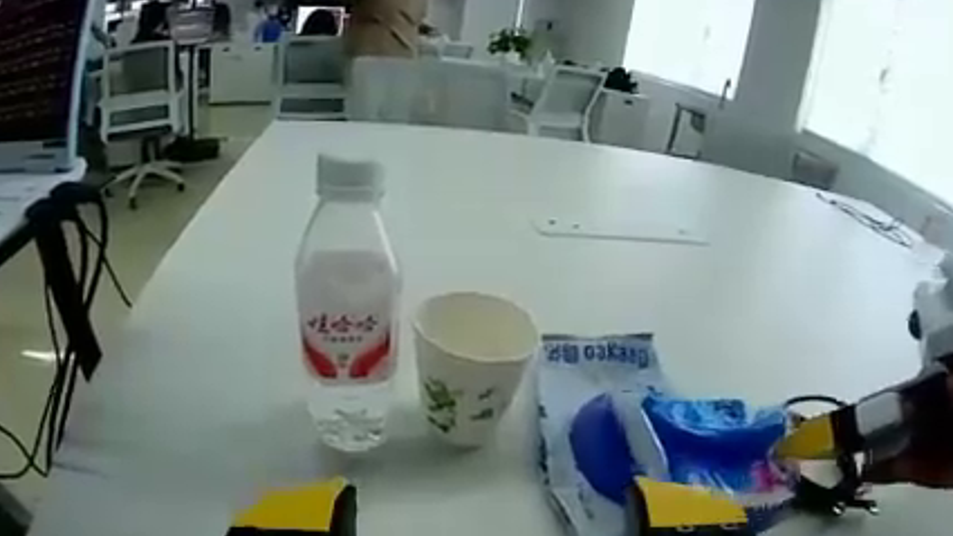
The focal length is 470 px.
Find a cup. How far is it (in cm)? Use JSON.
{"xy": [478, 373], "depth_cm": 24.9}
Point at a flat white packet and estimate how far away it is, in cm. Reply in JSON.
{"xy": [586, 420], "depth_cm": 30.0}
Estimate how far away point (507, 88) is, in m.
1.255
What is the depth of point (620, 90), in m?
3.525
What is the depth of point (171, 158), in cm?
283.8
